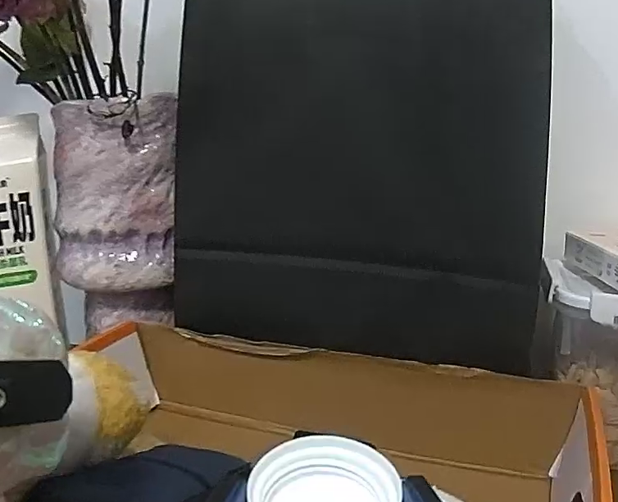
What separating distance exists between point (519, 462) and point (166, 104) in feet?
1.12

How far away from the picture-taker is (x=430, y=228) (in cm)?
36.6

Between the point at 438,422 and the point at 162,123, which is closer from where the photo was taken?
the point at 438,422

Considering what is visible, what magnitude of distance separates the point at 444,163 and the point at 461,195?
2.2 centimetres

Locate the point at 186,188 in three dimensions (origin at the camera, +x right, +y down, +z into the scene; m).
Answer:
(-0.086, -0.045, 0.424)

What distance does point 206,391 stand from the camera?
43.1cm

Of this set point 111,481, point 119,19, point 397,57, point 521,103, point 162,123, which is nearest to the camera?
point 111,481

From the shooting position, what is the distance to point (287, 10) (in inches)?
14.97

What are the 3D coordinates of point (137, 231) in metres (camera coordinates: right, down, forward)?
(-0.125, -0.016, 0.435)

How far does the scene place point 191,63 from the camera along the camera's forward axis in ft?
1.33

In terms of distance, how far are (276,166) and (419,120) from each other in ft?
0.32

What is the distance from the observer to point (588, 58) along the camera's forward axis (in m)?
0.41

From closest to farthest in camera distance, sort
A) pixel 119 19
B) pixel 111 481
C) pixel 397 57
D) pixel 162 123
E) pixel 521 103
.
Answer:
pixel 111 481
pixel 521 103
pixel 397 57
pixel 119 19
pixel 162 123

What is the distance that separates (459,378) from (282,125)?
0.640 ft

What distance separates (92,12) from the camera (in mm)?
490

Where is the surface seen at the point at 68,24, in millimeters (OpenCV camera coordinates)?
(-172, -169, 397)

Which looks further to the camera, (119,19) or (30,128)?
(30,128)

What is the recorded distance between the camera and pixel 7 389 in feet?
0.42

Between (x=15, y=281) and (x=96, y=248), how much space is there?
0.247ft

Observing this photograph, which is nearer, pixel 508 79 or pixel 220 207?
pixel 508 79

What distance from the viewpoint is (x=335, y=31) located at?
37.0 centimetres

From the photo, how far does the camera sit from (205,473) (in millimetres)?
291

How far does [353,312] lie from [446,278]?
65 mm
